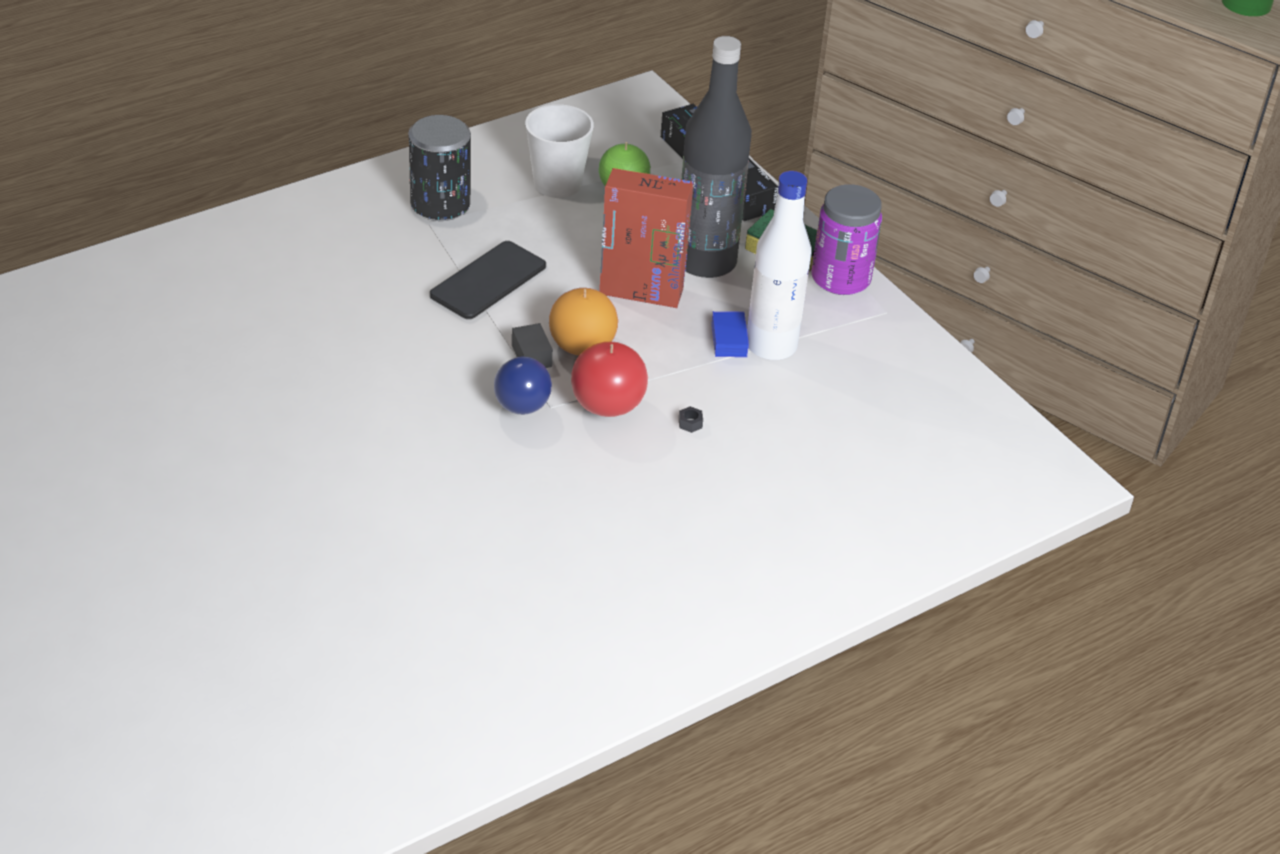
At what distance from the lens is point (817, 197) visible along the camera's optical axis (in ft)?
12.297

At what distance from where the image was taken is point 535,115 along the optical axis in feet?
8.339

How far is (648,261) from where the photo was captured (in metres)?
2.378

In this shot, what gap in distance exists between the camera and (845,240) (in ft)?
7.844

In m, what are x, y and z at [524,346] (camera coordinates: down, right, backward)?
(-0.090, -0.129, -2.311)

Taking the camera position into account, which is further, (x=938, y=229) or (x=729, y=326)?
(x=938, y=229)

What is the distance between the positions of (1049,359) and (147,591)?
79.12 inches

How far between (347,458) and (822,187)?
1.719 m

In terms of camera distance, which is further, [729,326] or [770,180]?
[770,180]

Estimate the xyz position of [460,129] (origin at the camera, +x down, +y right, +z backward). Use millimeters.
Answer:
(-356, -215, -2468)

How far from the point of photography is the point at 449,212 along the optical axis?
2503 mm

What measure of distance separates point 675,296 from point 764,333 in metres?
0.129

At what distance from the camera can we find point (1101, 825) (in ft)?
9.988

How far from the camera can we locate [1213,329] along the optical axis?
3.479m

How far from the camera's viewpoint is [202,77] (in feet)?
14.258

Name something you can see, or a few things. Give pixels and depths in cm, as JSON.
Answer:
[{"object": "ball", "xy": [522, 385], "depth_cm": 222.5}, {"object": "phone", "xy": [487, 280], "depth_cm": 242.2}]

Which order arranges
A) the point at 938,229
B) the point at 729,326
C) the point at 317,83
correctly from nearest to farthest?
the point at 729,326 → the point at 938,229 → the point at 317,83

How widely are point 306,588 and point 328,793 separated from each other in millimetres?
256
